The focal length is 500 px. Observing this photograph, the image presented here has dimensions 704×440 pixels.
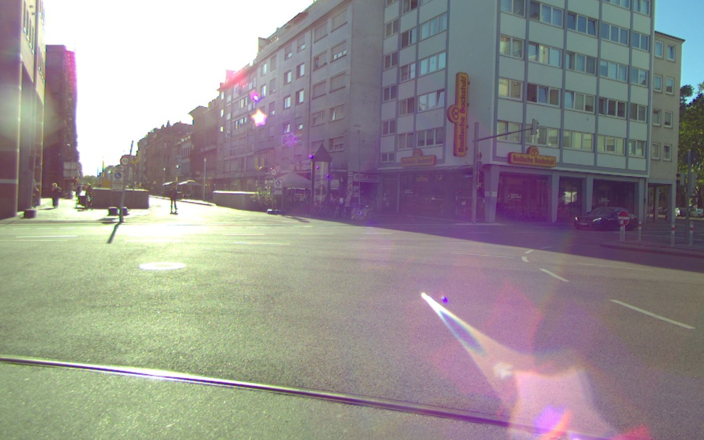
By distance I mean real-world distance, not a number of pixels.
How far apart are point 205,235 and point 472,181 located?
2150cm

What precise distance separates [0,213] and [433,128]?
2842cm

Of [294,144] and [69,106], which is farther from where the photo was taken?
[69,106]

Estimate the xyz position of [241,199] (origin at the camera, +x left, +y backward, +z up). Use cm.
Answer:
(1006, -4485, 182)

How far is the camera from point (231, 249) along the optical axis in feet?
35.7

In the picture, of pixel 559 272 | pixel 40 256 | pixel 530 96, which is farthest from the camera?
pixel 530 96

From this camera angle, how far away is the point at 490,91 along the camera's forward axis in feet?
108

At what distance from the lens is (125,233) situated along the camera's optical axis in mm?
13953

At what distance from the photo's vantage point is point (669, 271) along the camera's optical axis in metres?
11.5

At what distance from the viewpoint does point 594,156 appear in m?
38.4

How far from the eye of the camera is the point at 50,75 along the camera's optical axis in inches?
2658

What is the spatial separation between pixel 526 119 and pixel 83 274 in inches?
1283

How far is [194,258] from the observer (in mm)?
9423

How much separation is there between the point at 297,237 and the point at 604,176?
33.7 meters

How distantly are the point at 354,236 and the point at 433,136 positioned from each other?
2336 cm

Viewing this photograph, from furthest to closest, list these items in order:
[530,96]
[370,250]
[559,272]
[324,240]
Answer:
[530,96] > [324,240] > [370,250] > [559,272]

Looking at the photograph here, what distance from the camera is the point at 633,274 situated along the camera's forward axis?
10.1 metres

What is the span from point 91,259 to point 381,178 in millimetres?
37781

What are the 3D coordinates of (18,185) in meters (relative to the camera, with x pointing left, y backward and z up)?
(17.86, -26.35, 1.78)

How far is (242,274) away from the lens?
8184 mm

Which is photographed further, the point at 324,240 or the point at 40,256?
the point at 324,240

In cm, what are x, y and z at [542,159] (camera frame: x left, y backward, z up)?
(-1355, -3530, 420)
